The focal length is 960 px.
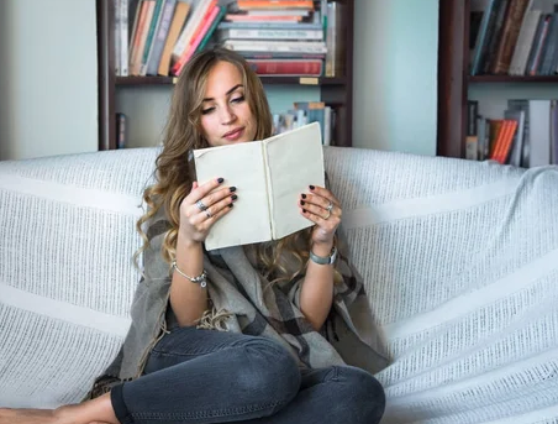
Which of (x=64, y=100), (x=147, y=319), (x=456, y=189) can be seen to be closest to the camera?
(x=147, y=319)

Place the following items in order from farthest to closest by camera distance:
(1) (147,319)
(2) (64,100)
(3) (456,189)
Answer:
(2) (64,100), (3) (456,189), (1) (147,319)

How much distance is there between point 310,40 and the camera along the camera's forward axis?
109 inches

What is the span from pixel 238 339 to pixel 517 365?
1.71ft

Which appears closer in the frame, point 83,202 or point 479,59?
point 83,202

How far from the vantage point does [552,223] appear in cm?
199

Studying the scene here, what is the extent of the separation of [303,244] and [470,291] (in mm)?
376

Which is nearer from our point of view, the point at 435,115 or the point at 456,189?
the point at 456,189

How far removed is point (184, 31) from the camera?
2.73m

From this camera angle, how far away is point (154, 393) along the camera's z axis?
5.05 feet

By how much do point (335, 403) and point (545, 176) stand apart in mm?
829

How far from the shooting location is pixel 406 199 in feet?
6.77

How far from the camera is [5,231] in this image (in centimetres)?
198

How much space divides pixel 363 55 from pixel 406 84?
0.17 metres

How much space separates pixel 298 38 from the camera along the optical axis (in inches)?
109

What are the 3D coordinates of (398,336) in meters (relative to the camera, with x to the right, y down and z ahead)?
(0.24, 0.25, 1.95)

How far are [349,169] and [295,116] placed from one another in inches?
31.9

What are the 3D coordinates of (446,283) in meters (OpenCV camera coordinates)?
(0.35, 0.15, 2.01)

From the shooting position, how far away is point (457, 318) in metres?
1.95

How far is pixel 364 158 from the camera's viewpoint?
211 centimetres

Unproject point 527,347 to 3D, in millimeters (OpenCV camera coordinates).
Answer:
(476, 260, 1844)

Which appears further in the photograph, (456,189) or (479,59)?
(479,59)

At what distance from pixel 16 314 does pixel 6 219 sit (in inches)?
8.4
